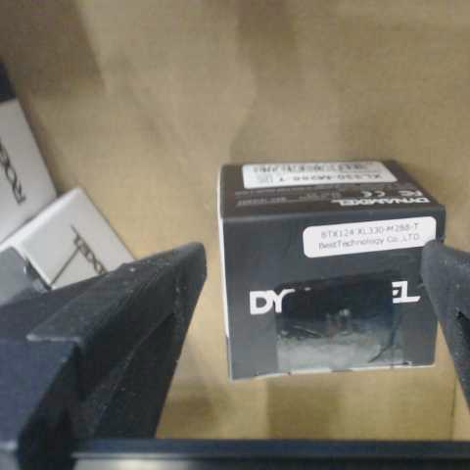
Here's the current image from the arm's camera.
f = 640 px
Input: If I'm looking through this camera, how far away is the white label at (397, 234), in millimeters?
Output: 159 millimeters or so.
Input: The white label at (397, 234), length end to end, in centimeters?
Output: It measures roughly 3.4 centimeters.
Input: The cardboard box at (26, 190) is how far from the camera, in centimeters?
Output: I'd say 19.0 centimeters.
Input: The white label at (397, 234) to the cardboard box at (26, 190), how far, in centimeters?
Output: My estimate is 11.2 centimeters.
